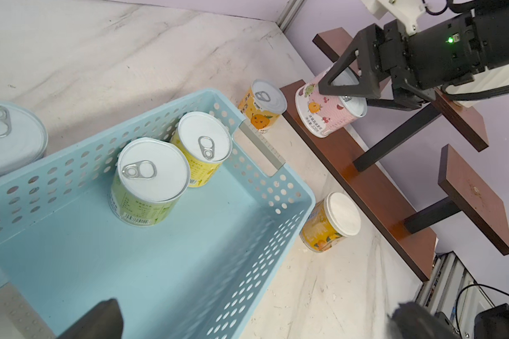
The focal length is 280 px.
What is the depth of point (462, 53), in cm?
26.3
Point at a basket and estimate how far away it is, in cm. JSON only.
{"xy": [47, 247], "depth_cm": 26.7}
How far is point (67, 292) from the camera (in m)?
0.258
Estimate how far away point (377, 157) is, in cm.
59.2
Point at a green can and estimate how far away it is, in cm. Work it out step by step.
Pixel: (151, 179)
Edges: (115, 174), (183, 192)
Apparent size = √((183 - 115)² + (192 - 174)²) = 70 px
Actual size ≈ 6.8 cm
Depth = focal length × actual size / apparent size = 280 × 6.8 / 70 = 27.2 cm
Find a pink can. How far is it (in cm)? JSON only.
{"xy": [327, 112], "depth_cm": 35.9}
